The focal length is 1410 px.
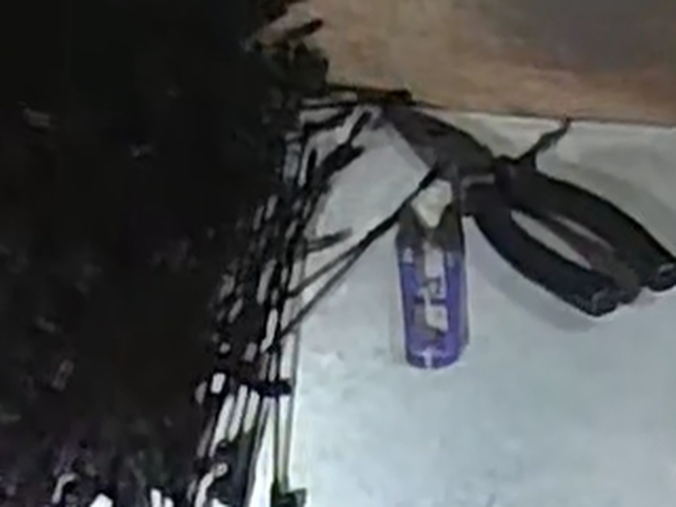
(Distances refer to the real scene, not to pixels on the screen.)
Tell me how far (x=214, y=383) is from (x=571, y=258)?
0.143 meters

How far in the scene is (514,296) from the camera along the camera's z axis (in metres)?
0.520

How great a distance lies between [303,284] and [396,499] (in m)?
0.115

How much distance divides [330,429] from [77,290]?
9.4 centimetres

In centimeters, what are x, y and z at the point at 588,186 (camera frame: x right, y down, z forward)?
(10.3, -2.7, 57.5)

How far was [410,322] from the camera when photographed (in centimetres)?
50.4

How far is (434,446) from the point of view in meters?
0.458

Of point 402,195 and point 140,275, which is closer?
point 140,275

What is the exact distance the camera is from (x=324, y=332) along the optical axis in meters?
0.509

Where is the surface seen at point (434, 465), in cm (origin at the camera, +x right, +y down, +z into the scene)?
(3.1, 6.8, 45.1)

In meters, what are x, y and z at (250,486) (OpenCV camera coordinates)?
(-0.027, 0.073, 0.444)

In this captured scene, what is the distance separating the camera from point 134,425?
1.480ft

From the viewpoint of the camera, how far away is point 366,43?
64.3 centimetres

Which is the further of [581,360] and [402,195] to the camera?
[402,195]

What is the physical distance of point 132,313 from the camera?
48.4 cm

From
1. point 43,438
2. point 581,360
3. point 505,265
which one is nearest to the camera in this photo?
point 43,438

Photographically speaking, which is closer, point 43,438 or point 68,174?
point 43,438

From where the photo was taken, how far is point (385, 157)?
1.988 feet

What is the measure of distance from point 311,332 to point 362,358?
2.2 centimetres

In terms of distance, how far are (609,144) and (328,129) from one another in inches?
4.81

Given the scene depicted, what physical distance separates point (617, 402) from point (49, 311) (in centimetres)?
18.9

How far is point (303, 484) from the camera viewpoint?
44.5 centimetres

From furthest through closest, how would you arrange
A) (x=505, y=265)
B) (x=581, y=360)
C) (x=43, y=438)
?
(x=505, y=265), (x=581, y=360), (x=43, y=438)
